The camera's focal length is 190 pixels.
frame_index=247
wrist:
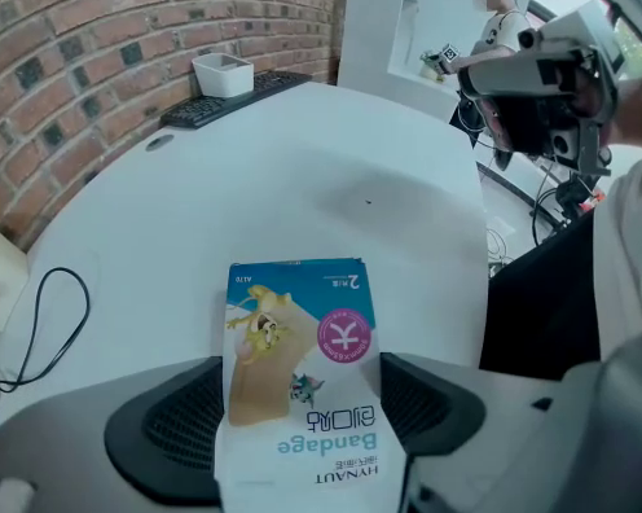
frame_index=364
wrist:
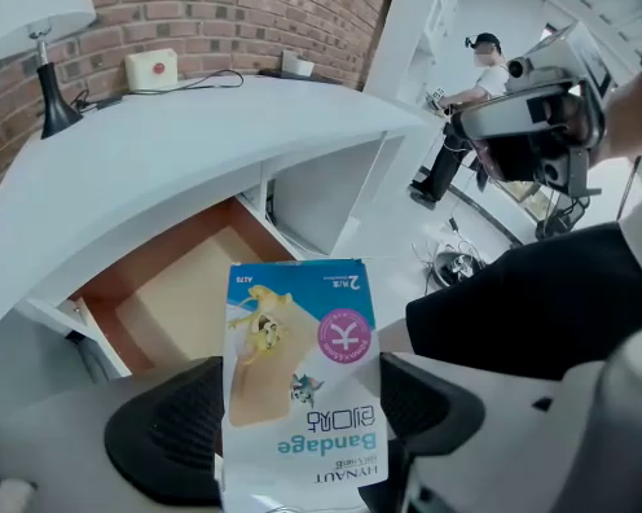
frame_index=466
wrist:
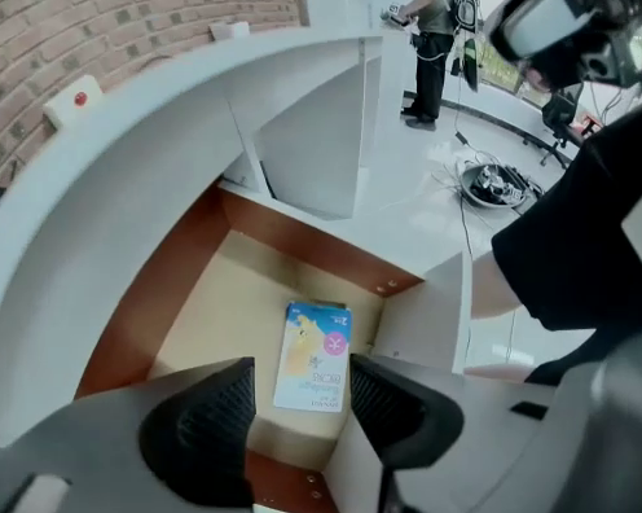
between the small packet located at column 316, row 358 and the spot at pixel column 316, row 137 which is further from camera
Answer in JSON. {"result": "spot at pixel column 316, row 137"}
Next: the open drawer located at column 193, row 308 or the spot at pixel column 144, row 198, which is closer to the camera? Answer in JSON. {"result": "spot at pixel column 144, row 198"}
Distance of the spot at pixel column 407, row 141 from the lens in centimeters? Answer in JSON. {"result_cm": 131.1}
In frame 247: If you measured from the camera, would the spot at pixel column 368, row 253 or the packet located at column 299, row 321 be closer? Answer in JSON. {"result": "packet located at column 299, row 321"}
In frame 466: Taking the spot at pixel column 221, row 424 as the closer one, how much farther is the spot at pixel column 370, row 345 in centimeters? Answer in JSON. {"result_cm": 19.1}
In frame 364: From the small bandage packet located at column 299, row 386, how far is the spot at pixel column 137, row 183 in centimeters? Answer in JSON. {"result_cm": 17.0}
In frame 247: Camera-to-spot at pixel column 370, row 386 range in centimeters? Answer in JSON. {"result_cm": 8.2}
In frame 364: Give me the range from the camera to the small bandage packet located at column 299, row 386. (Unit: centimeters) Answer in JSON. {"result_cm": 8.2}
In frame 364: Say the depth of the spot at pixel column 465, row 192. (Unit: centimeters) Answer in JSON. {"result_cm": 218.1}
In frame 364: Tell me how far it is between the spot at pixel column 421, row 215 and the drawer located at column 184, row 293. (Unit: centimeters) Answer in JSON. {"result_cm": 178.9}
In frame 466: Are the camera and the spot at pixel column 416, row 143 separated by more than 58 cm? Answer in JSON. {"result": true}
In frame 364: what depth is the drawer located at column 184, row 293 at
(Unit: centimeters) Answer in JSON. {"result_cm": 29.1}
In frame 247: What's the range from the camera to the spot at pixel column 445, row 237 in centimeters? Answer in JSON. {"result_cm": 20.3}
